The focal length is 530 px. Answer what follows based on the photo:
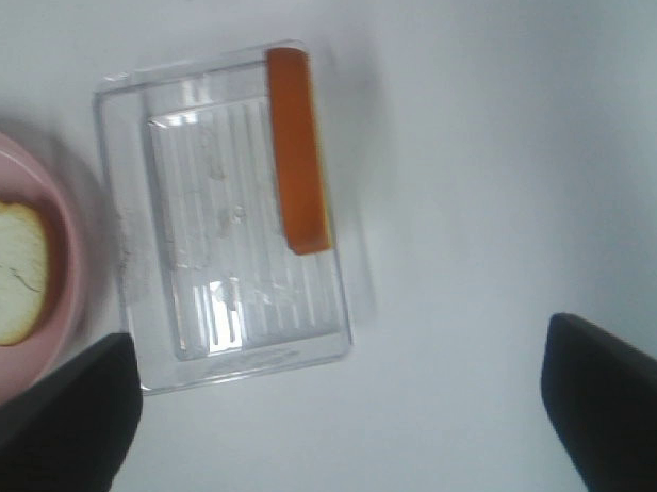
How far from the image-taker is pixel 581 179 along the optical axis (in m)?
0.353

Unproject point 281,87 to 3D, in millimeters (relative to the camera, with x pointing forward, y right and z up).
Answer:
(239, -21, 72)

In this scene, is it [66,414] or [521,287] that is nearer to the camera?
[66,414]

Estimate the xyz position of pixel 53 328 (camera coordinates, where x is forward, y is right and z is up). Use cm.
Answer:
(35.7, -18.1, -5.4)

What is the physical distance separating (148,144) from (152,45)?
0.233ft

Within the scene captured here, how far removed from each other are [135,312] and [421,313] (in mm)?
194

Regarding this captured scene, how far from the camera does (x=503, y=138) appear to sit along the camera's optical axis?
35.6 cm

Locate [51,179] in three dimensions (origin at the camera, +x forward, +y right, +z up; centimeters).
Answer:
(35.8, -18.5, 4.5)

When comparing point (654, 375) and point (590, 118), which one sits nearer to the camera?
point (654, 375)

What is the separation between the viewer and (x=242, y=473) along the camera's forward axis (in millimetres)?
366

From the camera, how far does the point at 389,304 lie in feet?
1.182

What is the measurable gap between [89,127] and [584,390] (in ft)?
1.198

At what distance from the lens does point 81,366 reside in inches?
3.95

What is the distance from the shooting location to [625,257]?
351mm

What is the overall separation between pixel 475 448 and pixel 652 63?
0.280 m

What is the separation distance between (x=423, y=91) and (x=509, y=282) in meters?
0.141

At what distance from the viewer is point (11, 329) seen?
0.351 m

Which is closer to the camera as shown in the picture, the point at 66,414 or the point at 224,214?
the point at 66,414

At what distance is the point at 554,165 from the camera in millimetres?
354

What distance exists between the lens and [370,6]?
14.25 inches

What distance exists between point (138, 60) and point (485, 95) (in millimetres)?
241
